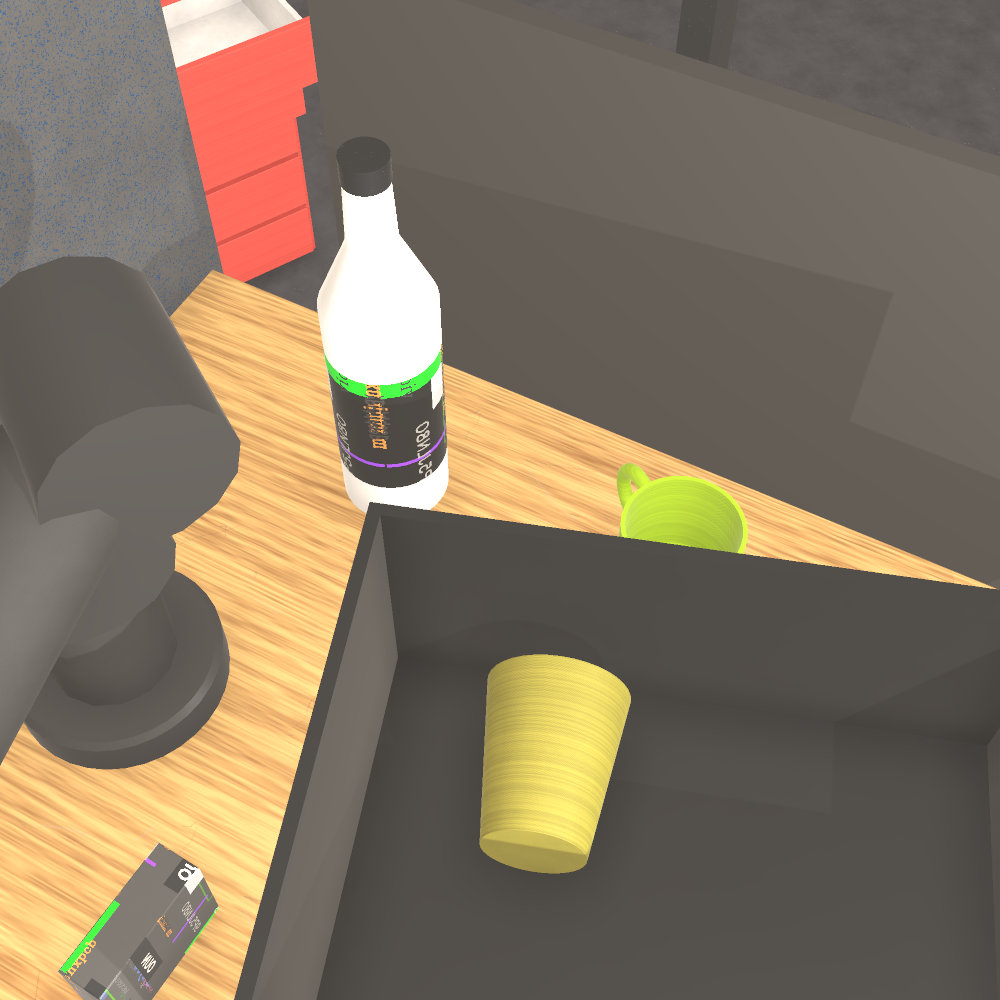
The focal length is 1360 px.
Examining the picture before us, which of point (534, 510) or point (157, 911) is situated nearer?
point (157, 911)

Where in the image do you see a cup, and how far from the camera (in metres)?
(548, 759), 0.773 metres

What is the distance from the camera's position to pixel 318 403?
1.03 meters

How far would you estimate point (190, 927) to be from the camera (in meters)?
0.78

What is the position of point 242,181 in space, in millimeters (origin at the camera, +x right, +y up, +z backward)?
(-383, 474, -2019)

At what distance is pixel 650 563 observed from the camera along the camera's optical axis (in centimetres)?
76.0

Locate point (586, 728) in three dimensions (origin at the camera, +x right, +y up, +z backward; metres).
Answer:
(0.050, -0.132, -0.787)

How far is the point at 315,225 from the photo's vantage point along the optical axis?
225.4cm

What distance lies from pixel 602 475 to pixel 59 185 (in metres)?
0.42

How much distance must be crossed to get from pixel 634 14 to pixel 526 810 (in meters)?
2.14

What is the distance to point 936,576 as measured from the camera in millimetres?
943

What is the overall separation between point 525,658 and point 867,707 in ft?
0.73

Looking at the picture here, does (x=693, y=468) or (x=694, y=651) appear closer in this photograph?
(x=694, y=651)

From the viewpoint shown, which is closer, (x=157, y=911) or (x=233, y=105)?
(x=157, y=911)

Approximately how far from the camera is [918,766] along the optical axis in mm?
858

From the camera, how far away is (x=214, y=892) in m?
0.81

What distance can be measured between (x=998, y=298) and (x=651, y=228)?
0.924ft

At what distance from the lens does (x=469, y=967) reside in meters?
0.79
